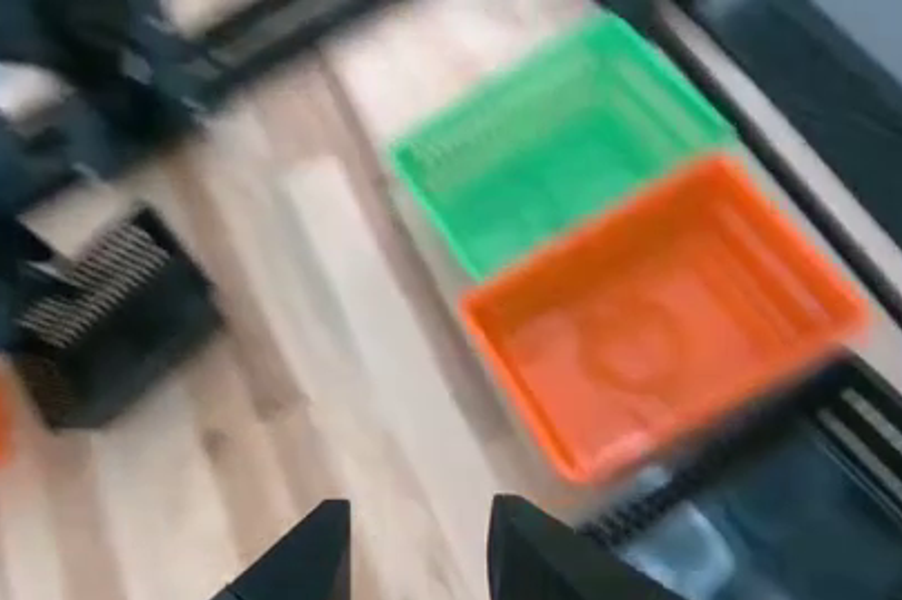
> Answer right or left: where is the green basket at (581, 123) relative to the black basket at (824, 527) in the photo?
left
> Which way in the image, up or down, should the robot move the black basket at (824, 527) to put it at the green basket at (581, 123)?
up
